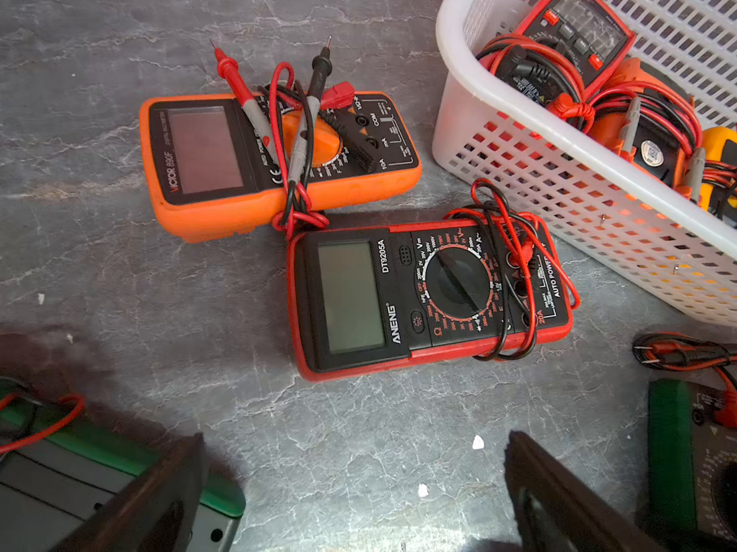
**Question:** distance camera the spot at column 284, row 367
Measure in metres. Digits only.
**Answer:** 0.199

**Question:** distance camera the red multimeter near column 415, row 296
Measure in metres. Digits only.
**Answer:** 0.197

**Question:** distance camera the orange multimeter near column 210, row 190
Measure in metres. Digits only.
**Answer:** 0.165

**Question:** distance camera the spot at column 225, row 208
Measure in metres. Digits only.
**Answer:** 0.167

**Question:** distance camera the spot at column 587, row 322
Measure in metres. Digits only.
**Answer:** 0.263

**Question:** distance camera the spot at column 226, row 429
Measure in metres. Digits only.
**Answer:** 0.184

